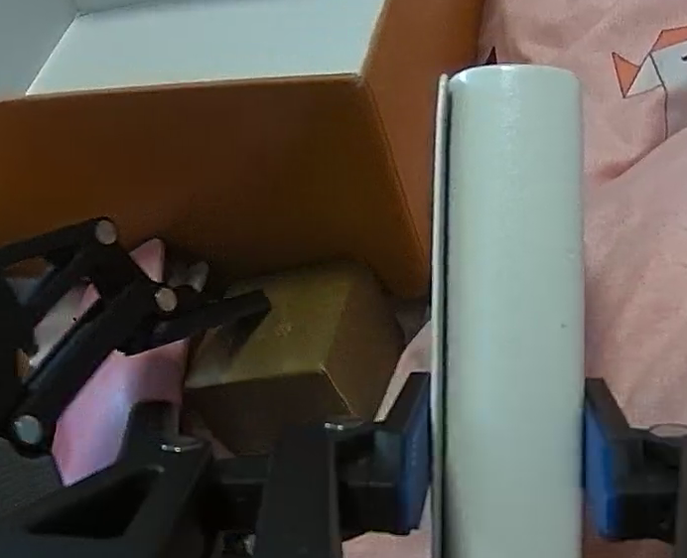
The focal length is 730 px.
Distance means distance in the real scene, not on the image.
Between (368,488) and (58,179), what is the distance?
222mm

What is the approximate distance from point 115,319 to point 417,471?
0.139 m

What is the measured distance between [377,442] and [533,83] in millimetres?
68

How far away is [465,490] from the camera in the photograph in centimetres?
12.0

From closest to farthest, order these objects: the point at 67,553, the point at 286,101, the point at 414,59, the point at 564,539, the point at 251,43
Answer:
the point at 67,553 → the point at 564,539 → the point at 286,101 → the point at 414,59 → the point at 251,43

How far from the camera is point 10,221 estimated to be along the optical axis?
0.315 meters

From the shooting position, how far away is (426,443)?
11.9cm

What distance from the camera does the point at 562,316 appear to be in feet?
0.396

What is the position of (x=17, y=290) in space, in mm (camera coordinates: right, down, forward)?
(-92, 5, 194)

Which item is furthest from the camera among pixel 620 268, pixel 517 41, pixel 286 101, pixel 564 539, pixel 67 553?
pixel 517 41

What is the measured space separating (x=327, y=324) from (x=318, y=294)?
1.9 centimetres

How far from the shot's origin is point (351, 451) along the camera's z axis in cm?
10.2

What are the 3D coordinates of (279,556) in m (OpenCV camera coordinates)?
(-0.007, 0.027, 0.069)

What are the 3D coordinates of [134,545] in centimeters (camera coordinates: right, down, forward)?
(-2.2, 2.7, 7.1)

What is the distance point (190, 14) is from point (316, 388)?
0.982ft

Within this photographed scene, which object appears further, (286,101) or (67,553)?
(286,101)

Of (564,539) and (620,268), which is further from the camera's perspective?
(620,268)

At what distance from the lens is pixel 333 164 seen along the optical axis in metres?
0.235

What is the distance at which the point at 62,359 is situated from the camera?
20.2 centimetres

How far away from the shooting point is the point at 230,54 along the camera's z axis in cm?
41.7

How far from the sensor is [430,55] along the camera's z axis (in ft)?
0.875
